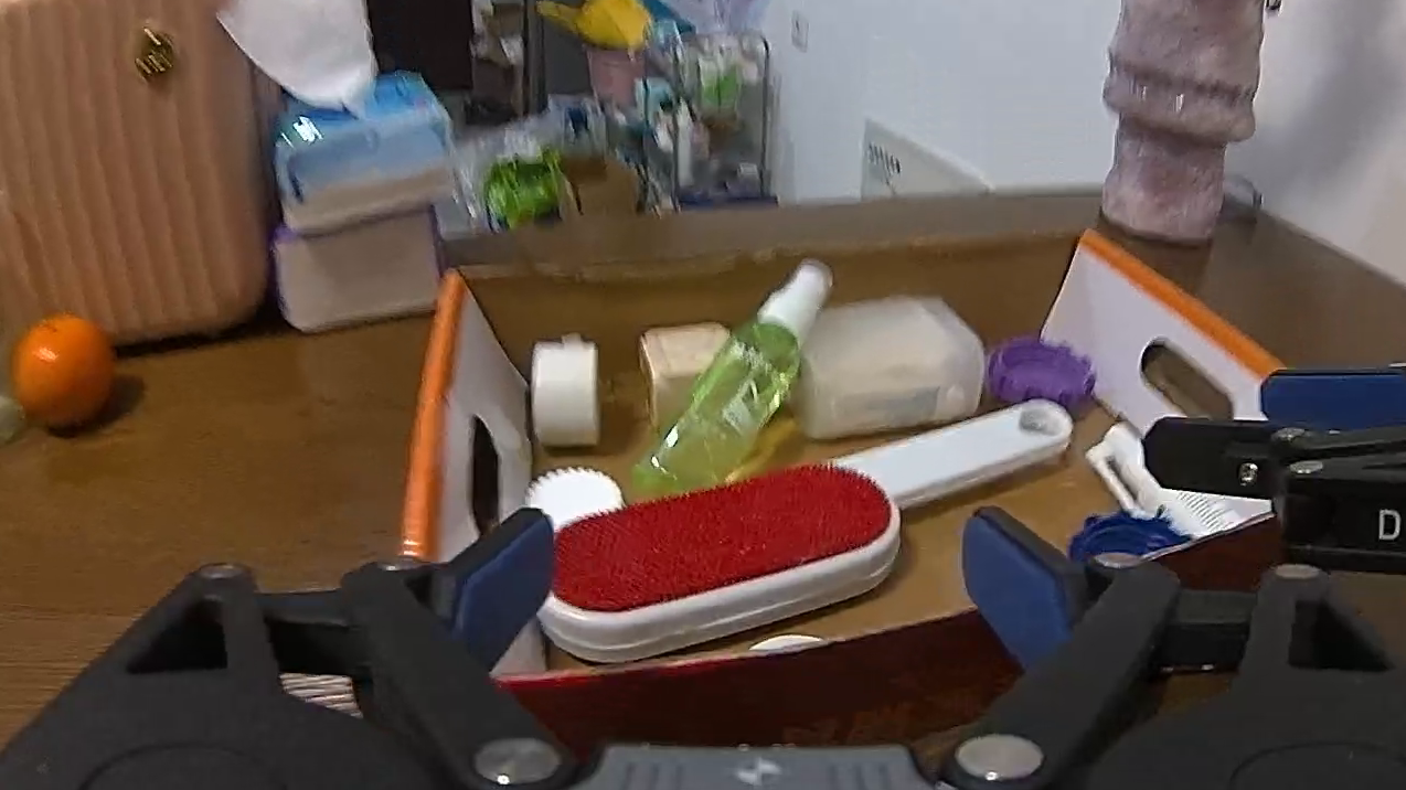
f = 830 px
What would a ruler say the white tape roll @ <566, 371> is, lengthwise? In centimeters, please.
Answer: About 4.6 cm.
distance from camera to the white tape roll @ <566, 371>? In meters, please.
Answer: About 0.331 m.
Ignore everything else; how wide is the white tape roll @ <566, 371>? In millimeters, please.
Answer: About 28 mm.
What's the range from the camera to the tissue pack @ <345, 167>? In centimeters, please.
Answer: About 40.2 cm.
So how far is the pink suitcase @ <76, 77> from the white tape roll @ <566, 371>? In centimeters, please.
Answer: About 32.5 cm.
